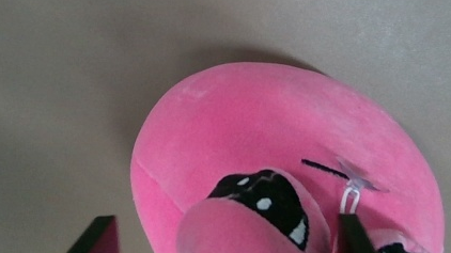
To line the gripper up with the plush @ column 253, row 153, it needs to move 1.1 centimetres right.
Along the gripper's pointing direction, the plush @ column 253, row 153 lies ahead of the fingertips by 5.0 centimetres.
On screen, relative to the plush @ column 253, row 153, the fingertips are lower.
